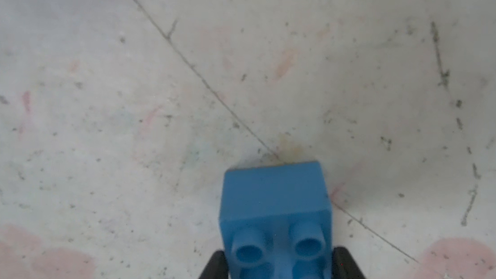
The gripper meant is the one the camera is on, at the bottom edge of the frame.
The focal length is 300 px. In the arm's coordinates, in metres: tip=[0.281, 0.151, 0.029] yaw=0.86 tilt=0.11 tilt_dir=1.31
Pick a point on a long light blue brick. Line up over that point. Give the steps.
Long light blue brick: pixel (274, 196)
Going straight down, the gripper lands at: (278, 268)
Gap right in the image ~ -0.001 m
Gap up in the image ~ 0.024 m
Image right, in the arm's axes = (cos(yaw), sin(yaw)) = (cos(0.86), sin(0.86)) = (0.652, 0.758)
Image up, in the arm's axes = (-sin(yaw), cos(yaw)) = (-0.758, 0.652)
Move = gap right * image right + gap up * image up = -0.001 * (0.652, 0.758) + 0.024 * (-0.758, 0.652) = (-0.019, 0.015) m
Goal = tip + move = (0.281, 0.151) + (-0.019, 0.015) = (0.262, 0.166) m
Length of the move = sqrt((-0.019)**2 + 0.015**2) = 0.024 m
Lined up to begin with (within 0.02 m)? 0.024 >= 0.02, so no
